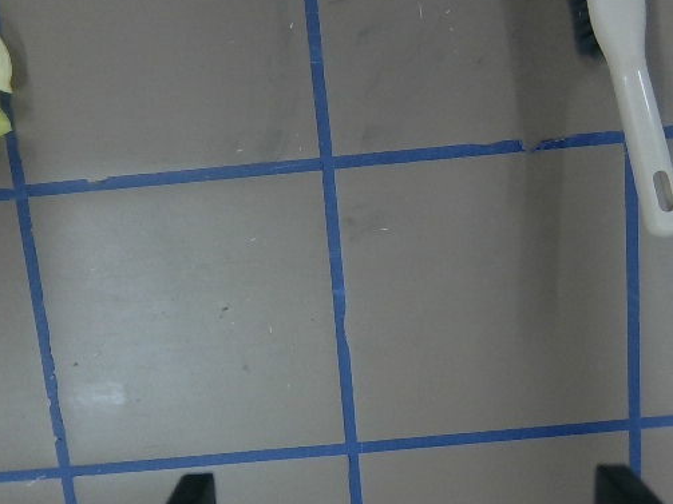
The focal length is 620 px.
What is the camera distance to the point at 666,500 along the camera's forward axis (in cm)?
52.1

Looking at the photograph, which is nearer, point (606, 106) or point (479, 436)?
point (606, 106)

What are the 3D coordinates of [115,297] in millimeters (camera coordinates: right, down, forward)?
(-179, 37, 509)

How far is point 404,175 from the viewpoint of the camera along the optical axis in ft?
1.604

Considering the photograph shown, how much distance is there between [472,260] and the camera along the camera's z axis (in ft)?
1.630

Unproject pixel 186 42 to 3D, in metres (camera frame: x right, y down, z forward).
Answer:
(-0.114, -0.160, 0.480)

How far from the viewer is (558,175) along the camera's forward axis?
486mm

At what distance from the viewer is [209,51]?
18.89 inches

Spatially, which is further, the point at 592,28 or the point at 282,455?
the point at 282,455

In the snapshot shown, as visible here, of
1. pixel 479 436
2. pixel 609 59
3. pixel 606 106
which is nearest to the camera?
pixel 609 59

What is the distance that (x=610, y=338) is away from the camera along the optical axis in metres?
0.502

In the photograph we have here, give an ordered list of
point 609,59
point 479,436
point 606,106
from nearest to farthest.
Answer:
point 609,59
point 606,106
point 479,436

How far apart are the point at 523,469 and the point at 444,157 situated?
0.273 metres

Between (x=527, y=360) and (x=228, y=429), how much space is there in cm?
25.6

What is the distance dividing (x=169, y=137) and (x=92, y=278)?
0.429ft

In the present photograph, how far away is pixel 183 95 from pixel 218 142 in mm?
44

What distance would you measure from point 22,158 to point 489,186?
1.211ft

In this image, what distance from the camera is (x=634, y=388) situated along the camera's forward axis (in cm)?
50.8

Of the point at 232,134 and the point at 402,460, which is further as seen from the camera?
the point at 402,460

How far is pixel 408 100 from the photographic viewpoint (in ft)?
1.578

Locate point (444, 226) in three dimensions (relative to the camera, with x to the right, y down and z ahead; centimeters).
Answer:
(8.7, -2.0, 49.4)

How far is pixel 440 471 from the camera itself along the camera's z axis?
0.523m

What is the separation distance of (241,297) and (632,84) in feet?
1.073
